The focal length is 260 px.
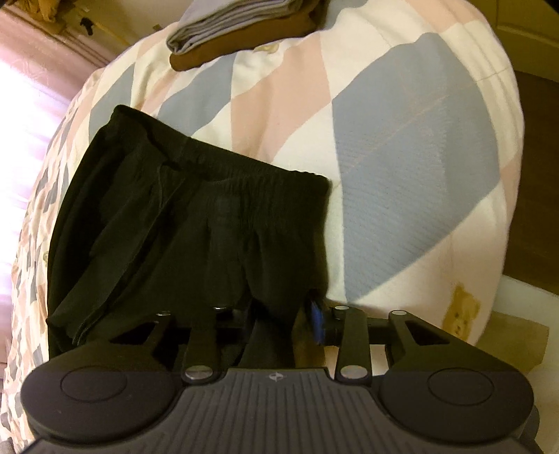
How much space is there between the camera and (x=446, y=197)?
0.381 feet

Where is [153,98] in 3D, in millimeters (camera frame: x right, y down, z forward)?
(-201, -226, 348)

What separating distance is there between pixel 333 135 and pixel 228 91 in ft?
0.508

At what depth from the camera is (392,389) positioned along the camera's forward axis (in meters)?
0.048

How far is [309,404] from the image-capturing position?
47 mm

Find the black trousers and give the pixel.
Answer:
(196,216)

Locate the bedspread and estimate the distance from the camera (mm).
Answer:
(401, 146), 133 mm

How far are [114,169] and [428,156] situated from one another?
0.316m

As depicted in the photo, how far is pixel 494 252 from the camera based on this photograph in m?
0.107

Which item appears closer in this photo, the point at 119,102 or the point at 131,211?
the point at 131,211

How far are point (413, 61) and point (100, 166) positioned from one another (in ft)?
1.119

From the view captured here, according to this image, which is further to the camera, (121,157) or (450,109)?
(121,157)

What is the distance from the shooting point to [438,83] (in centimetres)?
12.8

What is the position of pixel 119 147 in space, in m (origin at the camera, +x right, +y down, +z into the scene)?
(-0.192, -0.110, 0.265)

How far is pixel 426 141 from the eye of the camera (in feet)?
0.412

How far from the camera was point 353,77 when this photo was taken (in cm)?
17.0

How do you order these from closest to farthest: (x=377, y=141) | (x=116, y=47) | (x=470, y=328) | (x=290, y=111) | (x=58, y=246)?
(x=470, y=328) < (x=377, y=141) < (x=290, y=111) < (x=58, y=246) < (x=116, y=47)

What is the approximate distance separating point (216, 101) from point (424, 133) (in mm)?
220

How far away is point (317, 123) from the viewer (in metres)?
0.179

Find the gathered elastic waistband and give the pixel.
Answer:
(251, 168)
